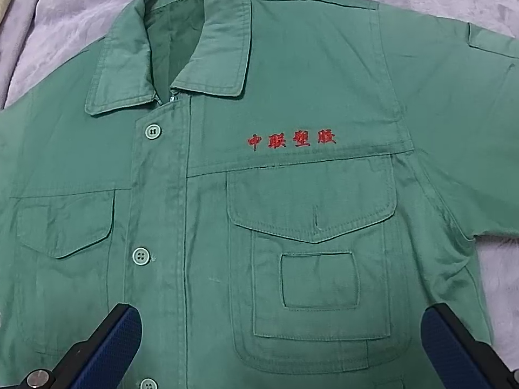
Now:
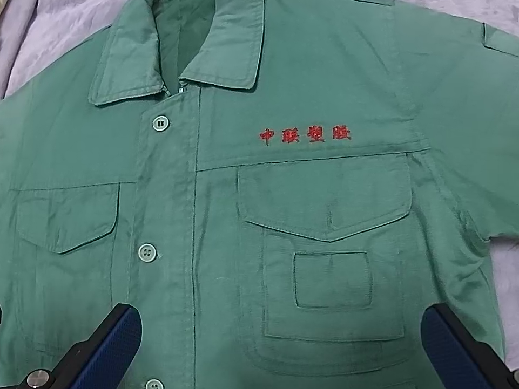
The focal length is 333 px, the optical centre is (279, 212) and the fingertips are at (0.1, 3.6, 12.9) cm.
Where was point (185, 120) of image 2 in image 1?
[176, 127]
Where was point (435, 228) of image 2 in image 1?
[420, 228]
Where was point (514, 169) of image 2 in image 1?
[501, 167]
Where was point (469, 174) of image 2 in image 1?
[455, 173]
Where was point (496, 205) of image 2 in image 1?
[482, 204]
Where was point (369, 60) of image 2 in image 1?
[354, 64]
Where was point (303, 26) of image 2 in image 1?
[290, 33]
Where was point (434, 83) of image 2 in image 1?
[419, 84]
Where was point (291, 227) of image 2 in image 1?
[278, 229]
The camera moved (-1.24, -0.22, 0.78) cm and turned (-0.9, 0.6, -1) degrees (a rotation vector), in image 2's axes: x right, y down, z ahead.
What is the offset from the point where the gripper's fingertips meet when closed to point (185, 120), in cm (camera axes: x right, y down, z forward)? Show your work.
Match in image 1: (176, 127)
Lens distortion: small
Corrected for the turn = (176, 127) rotated by (0.9, -0.6, 1) degrees = (173, 119)
Parallax in x = 173 - 185 = -12 px
Pixels from centre = 173 - 279 = -106 px
Depth = (focal length * move right - pixels from centre * move ahead) / parallax = (333 * (-1.24) - (-106) * 0.78) / (-12) = (-412.92 - (-82.68)) / (-12) = -330.24 / (-12) = 27.5 cm
Right of the camera ~ -8.2 cm
Down from the camera ~ -8.1 cm
Offset = (right, down, depth) - fingertips = (-8.2, -8.1, 27.5) - (0.1, 3.6, 12.9) = (-8.3, -11.7, 14.6) cm
Between the fingers? no
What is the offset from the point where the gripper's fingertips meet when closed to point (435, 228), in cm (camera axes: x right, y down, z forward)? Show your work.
Match in image 1: (420, 228)
Lens distortion: too large to triangulate
Depth ~ 22.3 cm
Right of the camera ~ 11.4 cm
Down from the camera ~ 1.2 cm
Offset = (right, down, depth) - fingertips = (11.4, 1.2, 22.3) - (0.1, 3.6, 12.9) = (11.3, -2.4, 9.4) cm
Between the fingers? no
